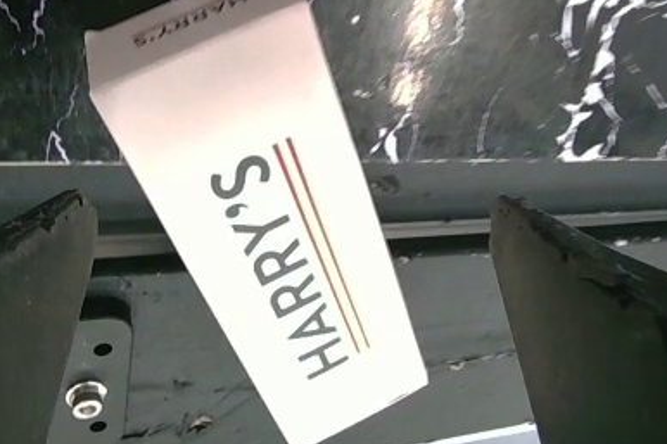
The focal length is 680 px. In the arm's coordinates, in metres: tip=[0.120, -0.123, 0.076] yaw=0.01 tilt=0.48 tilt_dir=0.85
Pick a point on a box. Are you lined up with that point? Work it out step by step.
Box: pixel (211, 83)
Going straight down, the gripper lands at: (257, 139)
Error right in the image: about -0.011 m
Error up in the image: about 0.017 m
Image right, in the arm's axes = (cos(yaw), sin(yaw)) = (cos(0.01), sin(0.01)) = (1.000, 0.010)
Image up, in the arm's axes = (-sin(yaw), cos(yaw)) = (-0.010, 1.000)
Move = error right * image right + error up * image up = -0.011 * (1.000, 0.010) + 0.017 * (-0.010, 1.000) = (-0.011, 0.017) m
New position = tip + move = (0.120, -0.123) + (-0.011, 0.017) = (0.109, -0.106) m
Distance to move = sqrt((-0.011)^2 + 0.017^2) = 0.02025 m
Lined up (within 0.02 m)? 0.02025 >= 0.02, so no
